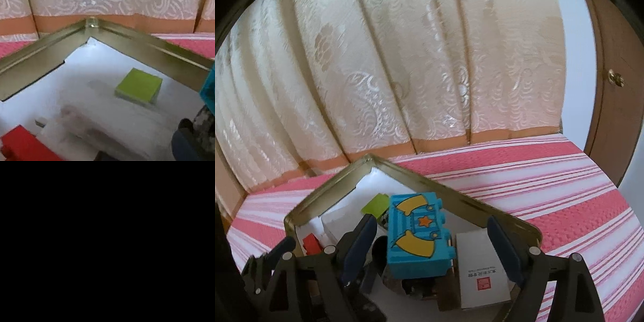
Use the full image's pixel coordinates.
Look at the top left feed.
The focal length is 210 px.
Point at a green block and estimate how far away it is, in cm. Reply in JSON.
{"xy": [138, 85], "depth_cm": 17.8}
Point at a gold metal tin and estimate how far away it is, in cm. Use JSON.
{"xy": [36, 56], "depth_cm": 21.9}
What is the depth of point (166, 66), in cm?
22.1
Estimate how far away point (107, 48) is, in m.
0.26
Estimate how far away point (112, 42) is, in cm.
25.8
